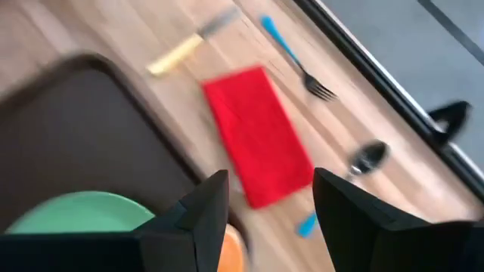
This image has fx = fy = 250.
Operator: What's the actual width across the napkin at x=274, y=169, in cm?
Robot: 11.4 cm.
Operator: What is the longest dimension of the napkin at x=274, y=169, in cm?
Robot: 22.3 cm.
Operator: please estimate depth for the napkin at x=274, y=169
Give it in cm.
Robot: 39.4 cm.
